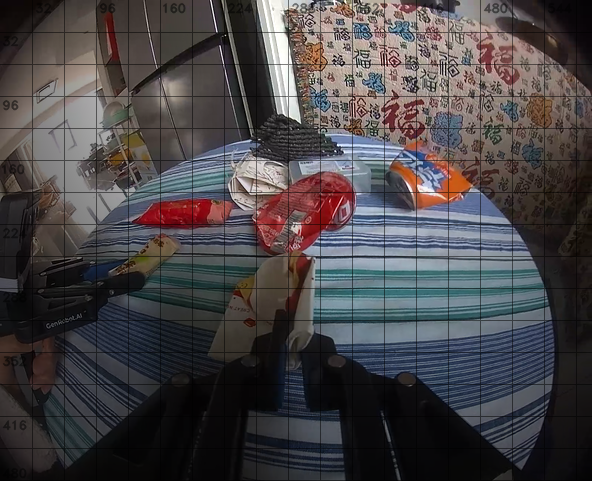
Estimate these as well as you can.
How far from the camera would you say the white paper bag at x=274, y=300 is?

~0.134 meters

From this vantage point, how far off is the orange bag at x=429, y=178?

~0.187 meters

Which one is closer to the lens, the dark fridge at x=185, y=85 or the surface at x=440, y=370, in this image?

the surface at x=440, y=370

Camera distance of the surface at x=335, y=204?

~0.172 meters

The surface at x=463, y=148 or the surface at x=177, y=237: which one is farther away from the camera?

the surface at x=463, y=148

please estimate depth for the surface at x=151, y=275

~0.204 meters

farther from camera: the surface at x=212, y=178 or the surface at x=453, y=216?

the surface at x=212, y=178

